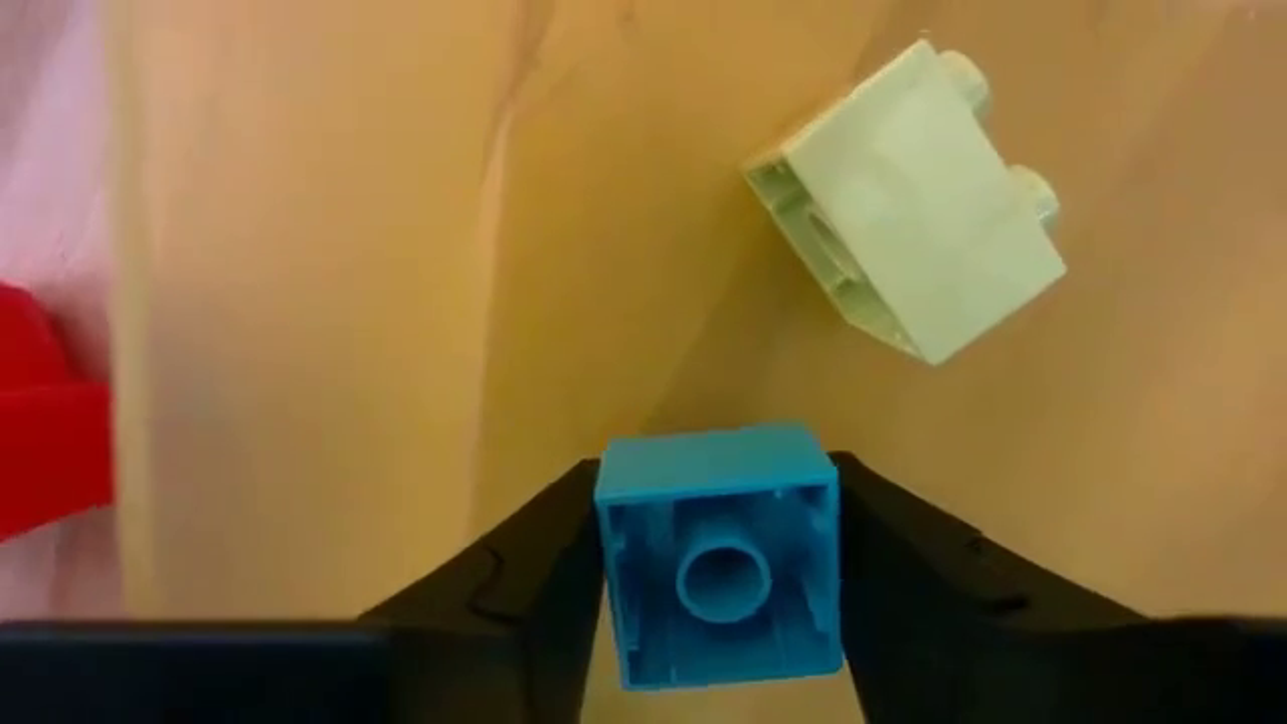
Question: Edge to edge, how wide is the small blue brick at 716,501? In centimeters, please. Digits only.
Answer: 3.1

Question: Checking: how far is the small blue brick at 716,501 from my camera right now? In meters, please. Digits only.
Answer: 0.091

